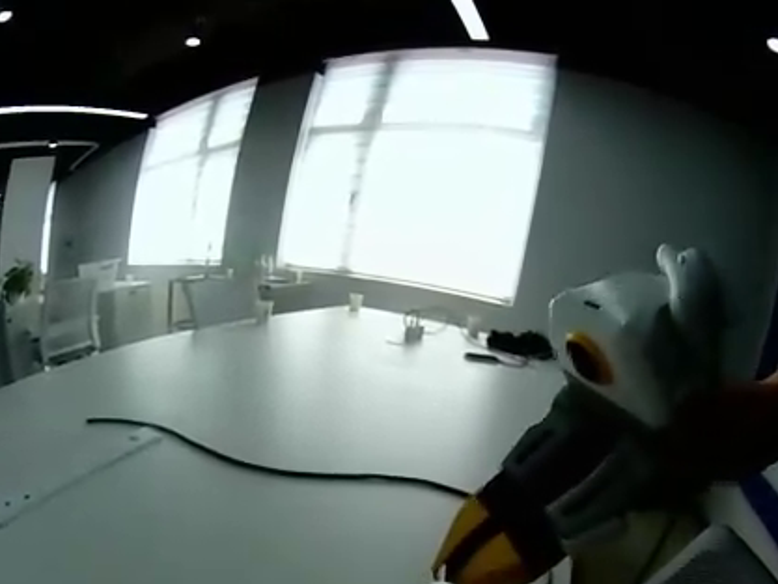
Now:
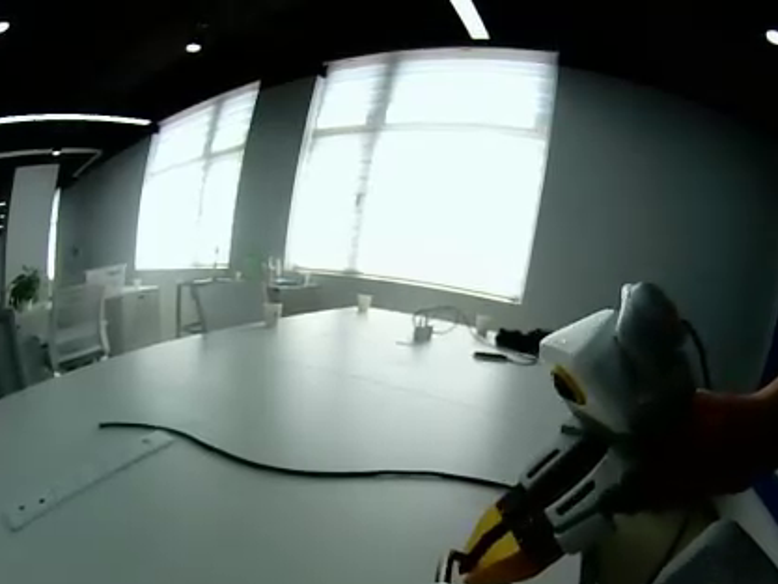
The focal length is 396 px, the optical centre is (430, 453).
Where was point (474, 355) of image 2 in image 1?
[465, 356]
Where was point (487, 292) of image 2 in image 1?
[479, 293]
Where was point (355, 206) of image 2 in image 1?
[349, 204]
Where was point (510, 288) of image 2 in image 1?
[502, 289]
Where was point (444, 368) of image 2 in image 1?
[435, 369]
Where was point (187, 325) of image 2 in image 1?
[178, 321]
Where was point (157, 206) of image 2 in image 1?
[151, 201]
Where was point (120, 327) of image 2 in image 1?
[111, 322]
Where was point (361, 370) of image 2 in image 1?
[351, 369]
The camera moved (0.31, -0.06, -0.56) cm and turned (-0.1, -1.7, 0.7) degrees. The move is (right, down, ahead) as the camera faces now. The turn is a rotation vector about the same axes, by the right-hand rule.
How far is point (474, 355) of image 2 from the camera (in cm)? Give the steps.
Same point in image 1: (465, 356)
Lens distortion: small
With the camera's turn undone = (465, 356) rotated by (0.1, 1.7, -0.7) degrees = (476, 354)
Disparity in x = 476 - 474 = 2 px, too small to triangulate
Estimated depth: about 130.9 cm
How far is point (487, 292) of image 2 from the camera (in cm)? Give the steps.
Same point in image 1: (479, 293)
Lens distortion: too large to triangulate
Estimated depth: about 241.1 cm
